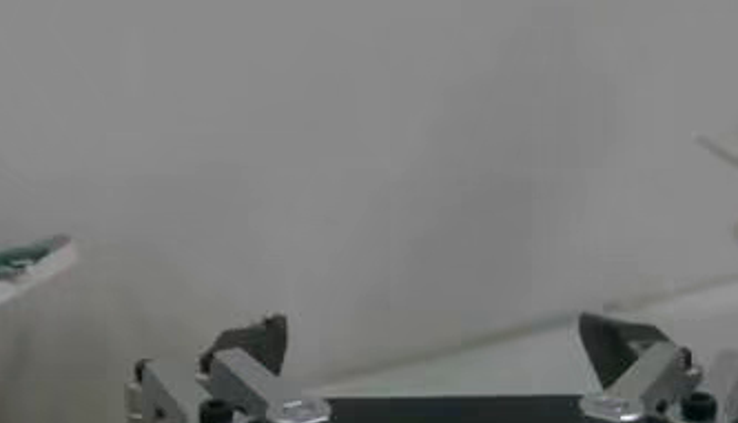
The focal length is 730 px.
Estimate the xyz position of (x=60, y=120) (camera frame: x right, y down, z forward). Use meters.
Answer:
(-0.311, -0.093, 0.742)

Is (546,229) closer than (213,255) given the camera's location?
Yes

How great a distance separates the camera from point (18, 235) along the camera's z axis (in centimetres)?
77.9

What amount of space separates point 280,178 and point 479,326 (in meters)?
0.24

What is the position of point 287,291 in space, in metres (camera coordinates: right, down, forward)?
(-0.081, 0.078, 0.741)

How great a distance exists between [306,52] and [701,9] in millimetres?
359

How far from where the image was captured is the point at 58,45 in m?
0.72

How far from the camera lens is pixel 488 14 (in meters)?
0.65

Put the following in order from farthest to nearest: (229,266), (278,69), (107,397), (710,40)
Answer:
1. (107,397)
2. (229,266)
3. (278,69)
4. (710,40)

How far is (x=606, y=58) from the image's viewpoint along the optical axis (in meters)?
0.64

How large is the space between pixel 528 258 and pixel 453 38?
219 millimetres

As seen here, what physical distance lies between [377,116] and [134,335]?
0.35 m

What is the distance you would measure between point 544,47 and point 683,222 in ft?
0.68

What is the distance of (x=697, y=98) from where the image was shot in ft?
2.09

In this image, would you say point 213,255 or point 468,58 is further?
point 213,255

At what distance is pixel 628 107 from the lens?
0.65m

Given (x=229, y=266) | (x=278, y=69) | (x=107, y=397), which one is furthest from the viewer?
(x=107, y=397)

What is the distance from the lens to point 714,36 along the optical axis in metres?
0.62

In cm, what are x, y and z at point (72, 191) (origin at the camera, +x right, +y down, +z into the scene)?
(-30.4, -2.2, 75.8)

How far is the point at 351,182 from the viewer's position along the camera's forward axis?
2.313ft

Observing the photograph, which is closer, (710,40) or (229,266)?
(710,40)

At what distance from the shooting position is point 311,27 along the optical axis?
0.68m

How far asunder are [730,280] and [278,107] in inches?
17.86
